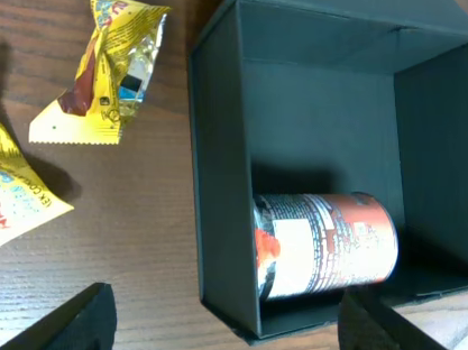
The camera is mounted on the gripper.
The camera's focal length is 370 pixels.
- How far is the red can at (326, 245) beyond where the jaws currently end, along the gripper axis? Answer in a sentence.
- The red can at (326, 245) is 103 millimeters ahead.
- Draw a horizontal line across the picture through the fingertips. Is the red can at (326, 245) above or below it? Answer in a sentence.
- In the picture, the red can at (326, 245) is above the fingertips.
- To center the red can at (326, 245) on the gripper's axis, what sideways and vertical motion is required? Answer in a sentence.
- You'd move 60 millimeters to the right and 59 millimeters down.
